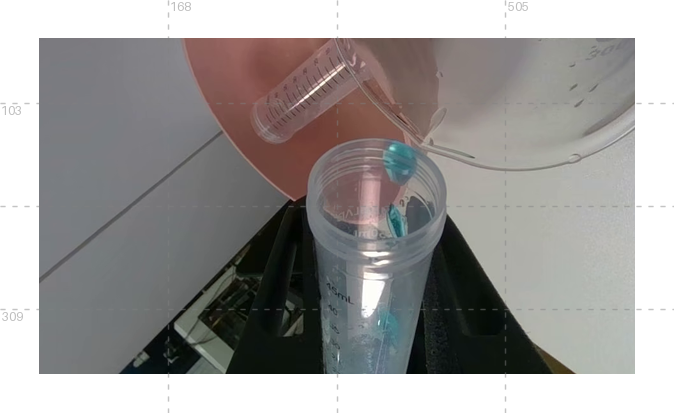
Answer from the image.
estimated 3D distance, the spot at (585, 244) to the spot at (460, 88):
0.122 metres
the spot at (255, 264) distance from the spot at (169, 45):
0.725 metres
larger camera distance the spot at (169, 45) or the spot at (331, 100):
The spot at (169, 45)
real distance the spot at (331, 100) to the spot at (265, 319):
0.172 metres
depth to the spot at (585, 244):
0.250 metres
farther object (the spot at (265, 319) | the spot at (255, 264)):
The spot at (255, 264)
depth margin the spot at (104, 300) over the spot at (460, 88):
0.205 metres
